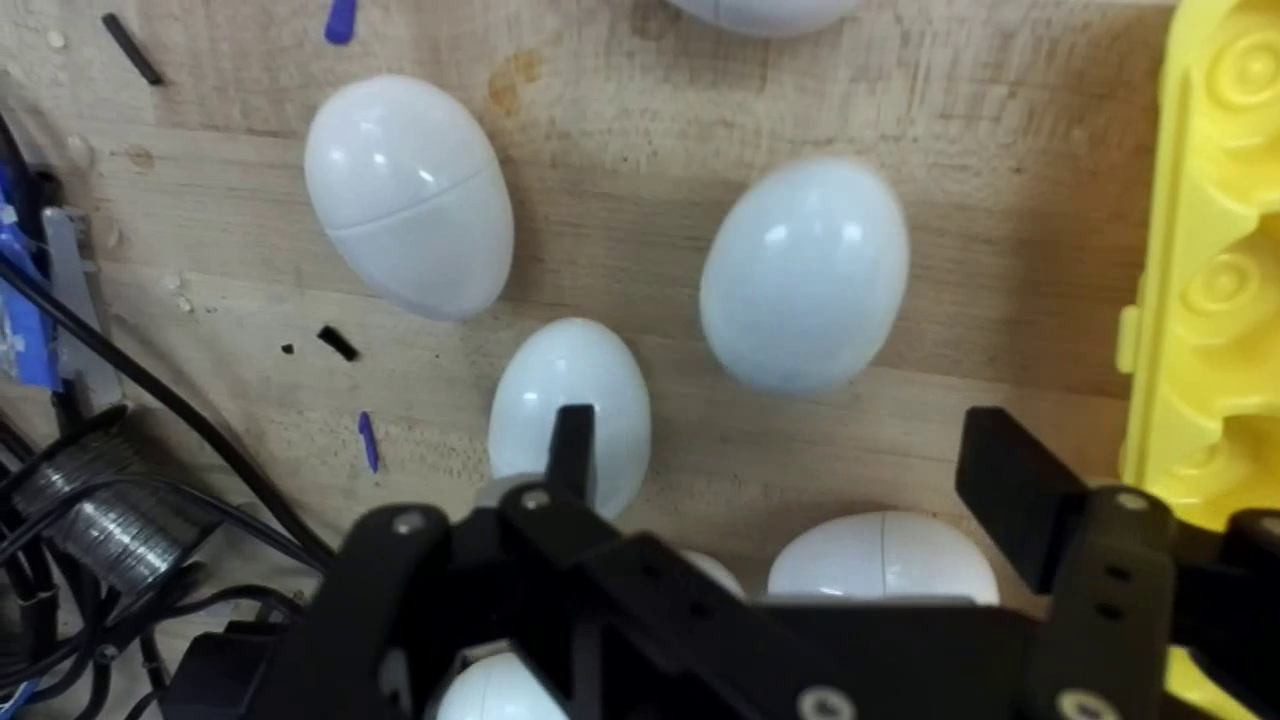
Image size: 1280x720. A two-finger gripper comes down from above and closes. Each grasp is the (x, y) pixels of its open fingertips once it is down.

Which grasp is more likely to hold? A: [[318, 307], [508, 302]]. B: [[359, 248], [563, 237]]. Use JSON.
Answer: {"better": "B", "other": "slips"}

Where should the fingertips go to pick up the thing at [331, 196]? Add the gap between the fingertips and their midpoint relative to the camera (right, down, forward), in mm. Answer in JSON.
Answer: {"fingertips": [[296, 102], [574, 294]], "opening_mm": 88, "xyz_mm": [-55, -43, 196]}

